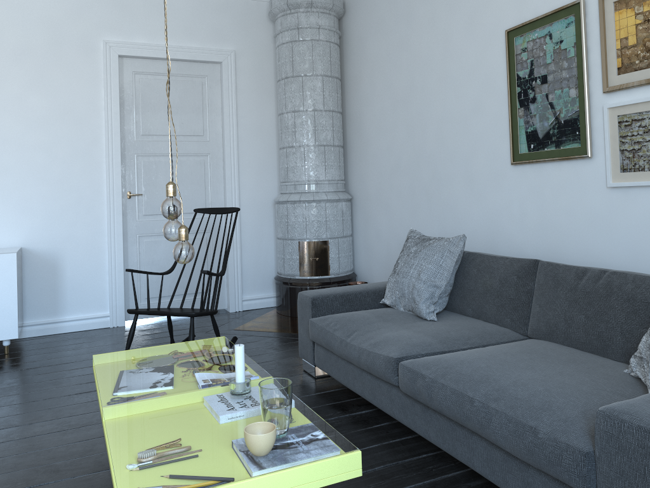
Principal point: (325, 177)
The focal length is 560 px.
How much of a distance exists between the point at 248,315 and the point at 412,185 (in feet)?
6.42

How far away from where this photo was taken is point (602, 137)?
2.80 m

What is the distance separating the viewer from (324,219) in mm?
4920

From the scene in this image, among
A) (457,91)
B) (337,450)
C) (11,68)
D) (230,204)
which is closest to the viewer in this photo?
(457,91)

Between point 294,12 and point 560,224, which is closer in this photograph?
point 560,224

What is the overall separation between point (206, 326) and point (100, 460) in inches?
92.1

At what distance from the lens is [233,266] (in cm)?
524

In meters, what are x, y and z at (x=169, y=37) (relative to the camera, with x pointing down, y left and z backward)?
(-1.27, 1.42, -5.10)

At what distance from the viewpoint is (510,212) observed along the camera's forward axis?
3.39m

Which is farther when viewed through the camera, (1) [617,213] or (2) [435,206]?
(2) [435,206]

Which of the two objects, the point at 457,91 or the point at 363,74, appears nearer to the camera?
the point at 457,91

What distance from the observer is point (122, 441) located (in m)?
8.17

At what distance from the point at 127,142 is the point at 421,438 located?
3623mm

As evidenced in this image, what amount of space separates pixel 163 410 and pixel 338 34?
650 centimetres

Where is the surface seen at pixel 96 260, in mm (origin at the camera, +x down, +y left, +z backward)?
(707, 1947, -4769)

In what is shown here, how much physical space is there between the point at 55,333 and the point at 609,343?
13.6 ft

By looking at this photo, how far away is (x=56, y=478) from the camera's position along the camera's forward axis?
221 centimetres

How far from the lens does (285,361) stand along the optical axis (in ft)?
11.9

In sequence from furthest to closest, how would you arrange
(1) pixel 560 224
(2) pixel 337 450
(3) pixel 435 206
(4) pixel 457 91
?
(2) pixel 337 450 → (3) pixel 435 206 → (4) pixel 457 91 → (1) pixel 560 224

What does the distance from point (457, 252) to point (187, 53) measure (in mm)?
3258

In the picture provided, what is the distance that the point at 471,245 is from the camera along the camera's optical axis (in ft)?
12.2

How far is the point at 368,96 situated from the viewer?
16.2 feet

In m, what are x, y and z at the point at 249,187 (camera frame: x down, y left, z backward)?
(0.09, 0.72, -5.36)
